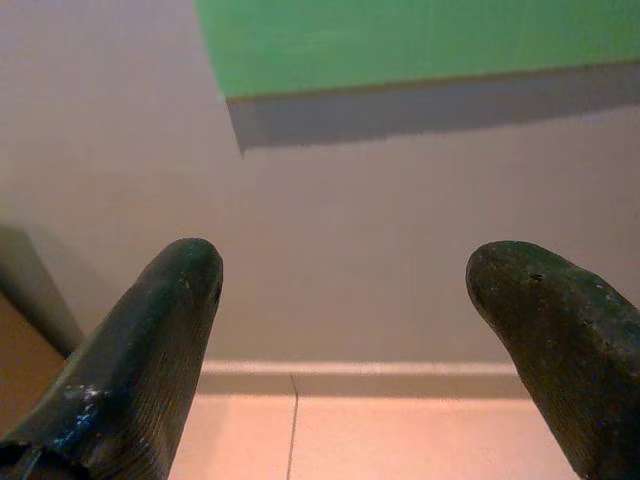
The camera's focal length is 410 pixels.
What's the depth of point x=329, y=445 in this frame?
76.4 cm.
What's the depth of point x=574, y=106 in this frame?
40.9 cm.
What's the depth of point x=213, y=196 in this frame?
52.5 cm.
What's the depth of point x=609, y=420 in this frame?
6.2 cm.
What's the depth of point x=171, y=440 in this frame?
7.0 cm.
